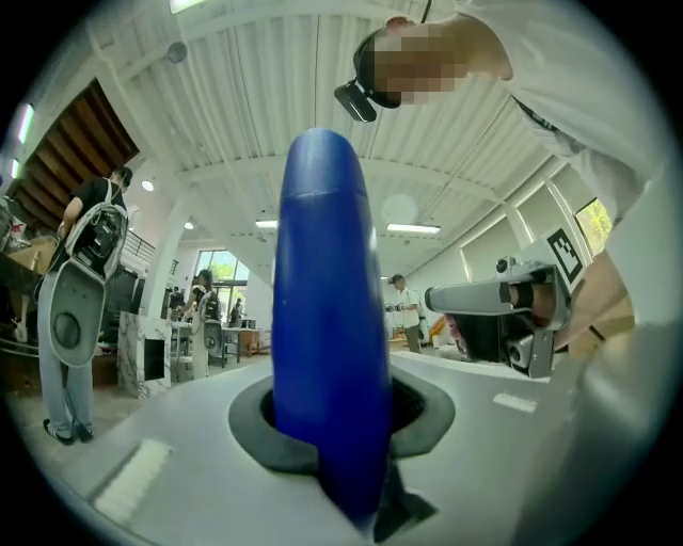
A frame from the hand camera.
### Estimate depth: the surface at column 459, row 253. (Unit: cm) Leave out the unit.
383

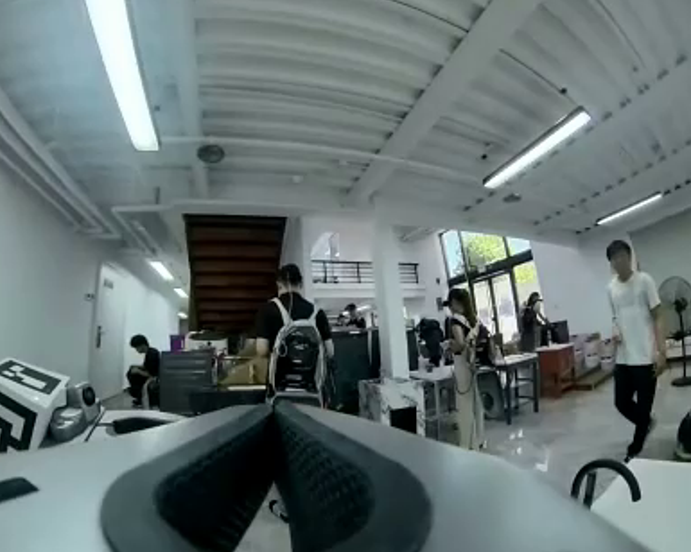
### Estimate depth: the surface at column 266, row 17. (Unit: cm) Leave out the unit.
110

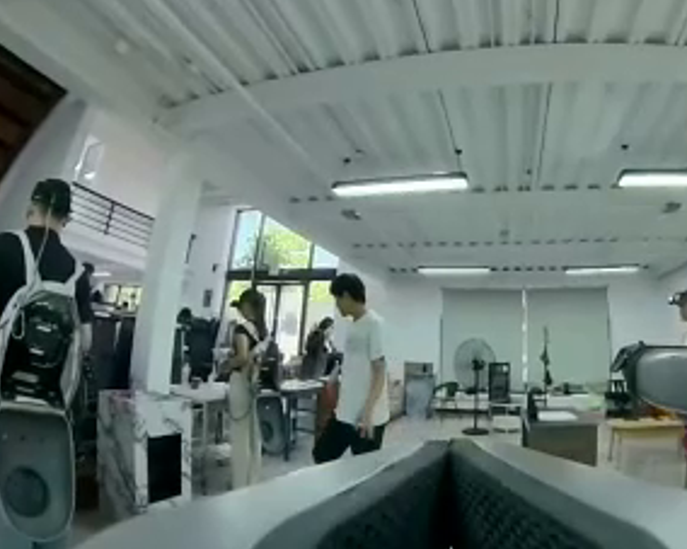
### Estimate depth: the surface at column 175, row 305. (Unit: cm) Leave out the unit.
293

